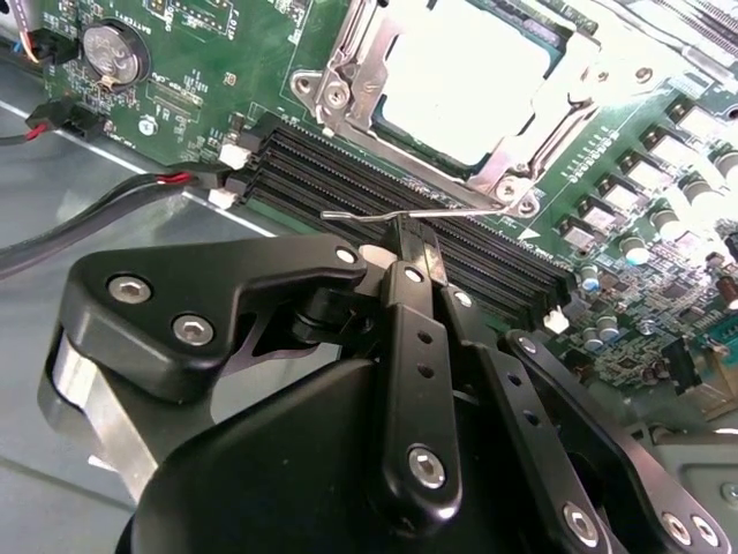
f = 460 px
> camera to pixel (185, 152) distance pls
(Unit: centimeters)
18.9cm
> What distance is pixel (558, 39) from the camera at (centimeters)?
13.3cm
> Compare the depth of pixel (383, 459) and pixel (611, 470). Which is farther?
Pixel (611, 470)
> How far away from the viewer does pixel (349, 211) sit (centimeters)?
19.0cm
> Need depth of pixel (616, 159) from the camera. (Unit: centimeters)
15.7cm
